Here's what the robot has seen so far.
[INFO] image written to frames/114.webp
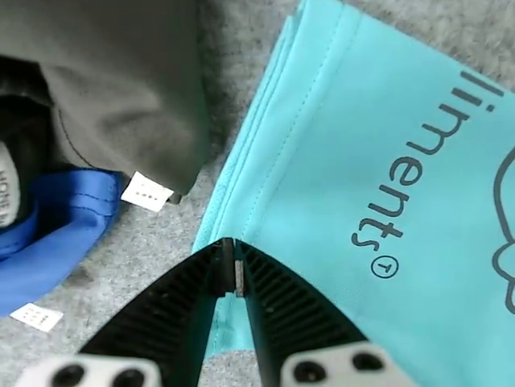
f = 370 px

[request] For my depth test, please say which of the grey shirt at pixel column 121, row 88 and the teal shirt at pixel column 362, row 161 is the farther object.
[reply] teal shirt
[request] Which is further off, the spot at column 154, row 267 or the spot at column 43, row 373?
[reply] spot at column 154, row 267
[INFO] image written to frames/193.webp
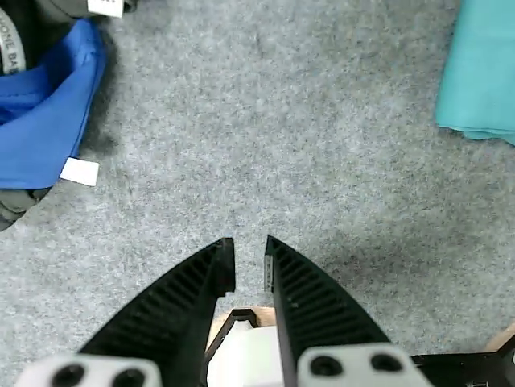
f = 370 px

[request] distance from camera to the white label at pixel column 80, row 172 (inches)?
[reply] 7.9
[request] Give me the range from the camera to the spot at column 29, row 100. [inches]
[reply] 6.9
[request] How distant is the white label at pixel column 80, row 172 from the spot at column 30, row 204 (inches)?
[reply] 1.3
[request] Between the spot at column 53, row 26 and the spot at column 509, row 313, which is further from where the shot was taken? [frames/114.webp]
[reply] spot at column 509, row 313
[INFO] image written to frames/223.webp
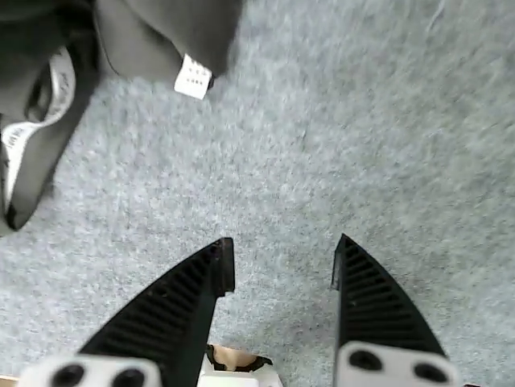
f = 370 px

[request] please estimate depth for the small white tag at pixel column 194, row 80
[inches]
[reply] 5.9
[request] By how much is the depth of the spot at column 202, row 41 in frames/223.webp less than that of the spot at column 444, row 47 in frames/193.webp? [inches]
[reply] 1.8
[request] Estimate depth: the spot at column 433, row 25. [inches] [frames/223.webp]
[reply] 6.3
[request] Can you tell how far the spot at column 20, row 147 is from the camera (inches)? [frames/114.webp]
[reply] 4.8
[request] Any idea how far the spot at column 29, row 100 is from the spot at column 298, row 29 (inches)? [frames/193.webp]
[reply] 5.4
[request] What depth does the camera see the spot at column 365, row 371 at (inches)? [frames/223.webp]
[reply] 2.8
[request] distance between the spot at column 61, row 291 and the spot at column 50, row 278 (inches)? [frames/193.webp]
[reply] 0.5
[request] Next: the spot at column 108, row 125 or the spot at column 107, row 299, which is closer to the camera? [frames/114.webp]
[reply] spot at column 108, row 125
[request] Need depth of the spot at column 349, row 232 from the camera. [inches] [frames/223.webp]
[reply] 8.5
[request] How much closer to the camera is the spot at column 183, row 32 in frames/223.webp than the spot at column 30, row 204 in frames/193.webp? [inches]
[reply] 2.6
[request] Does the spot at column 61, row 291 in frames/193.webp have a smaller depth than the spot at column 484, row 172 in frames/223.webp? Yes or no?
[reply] No.
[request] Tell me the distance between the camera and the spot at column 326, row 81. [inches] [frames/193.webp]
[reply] 7.8
